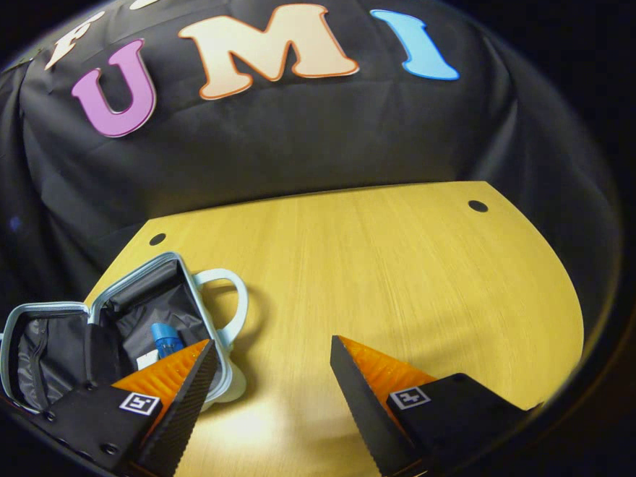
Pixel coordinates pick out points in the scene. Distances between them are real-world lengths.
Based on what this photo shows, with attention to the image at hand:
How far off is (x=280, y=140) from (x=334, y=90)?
0.20 m

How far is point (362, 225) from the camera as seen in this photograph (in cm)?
50.3

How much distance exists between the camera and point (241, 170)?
1.849 ft

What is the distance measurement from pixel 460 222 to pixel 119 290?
0.74 meters

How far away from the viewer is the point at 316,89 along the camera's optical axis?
0.43 meters

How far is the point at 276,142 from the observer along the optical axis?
0.52m

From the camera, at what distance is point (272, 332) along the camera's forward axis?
314 mm

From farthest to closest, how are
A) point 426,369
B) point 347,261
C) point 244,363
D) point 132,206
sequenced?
point 132,206, point 347,261, point 244,363, point 426,369

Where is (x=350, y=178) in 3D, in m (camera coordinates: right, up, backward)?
(0.093, 0.181, -0.607)

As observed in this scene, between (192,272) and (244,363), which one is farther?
(192,272)

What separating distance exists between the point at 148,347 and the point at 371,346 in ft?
1.16

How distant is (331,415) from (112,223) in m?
0.95

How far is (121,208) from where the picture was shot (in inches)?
22.91

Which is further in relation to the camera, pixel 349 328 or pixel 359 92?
pixel 359 92

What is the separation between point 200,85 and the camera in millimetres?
376

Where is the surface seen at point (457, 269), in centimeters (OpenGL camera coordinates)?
(25.8, -5.8, -36.3)

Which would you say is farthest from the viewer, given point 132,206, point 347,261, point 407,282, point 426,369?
point 132,206

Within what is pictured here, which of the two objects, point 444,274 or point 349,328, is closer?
point 349,328

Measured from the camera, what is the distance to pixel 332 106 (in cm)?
46.2

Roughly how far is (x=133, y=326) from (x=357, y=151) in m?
0.67

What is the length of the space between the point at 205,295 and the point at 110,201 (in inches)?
23.30

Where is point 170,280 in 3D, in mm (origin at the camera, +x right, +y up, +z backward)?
(-274, -90, -367)

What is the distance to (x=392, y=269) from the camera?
390mm
